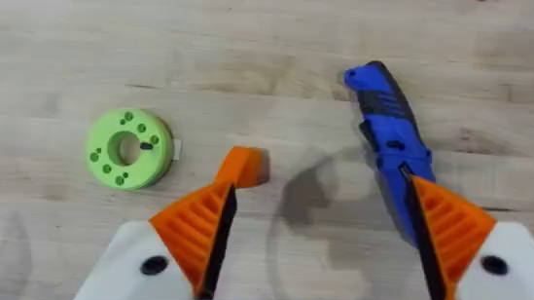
distance the green disc at (128, 147) to the blue screwdriver at (389, 146) ... 0.286 m
the green disc at (128, 147) est. width ... 0.093 m
estimated depth of the blue screwdriver at (389, 146) ... 0.352 m
range to the green disc at (128, 147) ... 0.398 m
